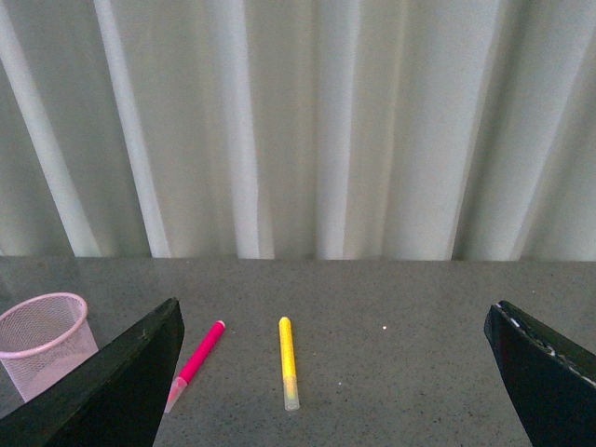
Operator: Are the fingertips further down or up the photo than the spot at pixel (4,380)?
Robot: up
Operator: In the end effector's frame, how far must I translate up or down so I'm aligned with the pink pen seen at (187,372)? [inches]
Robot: down 11.4 in
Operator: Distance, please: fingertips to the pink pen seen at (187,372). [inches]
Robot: 15.0 in
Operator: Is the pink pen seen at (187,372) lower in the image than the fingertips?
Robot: yes
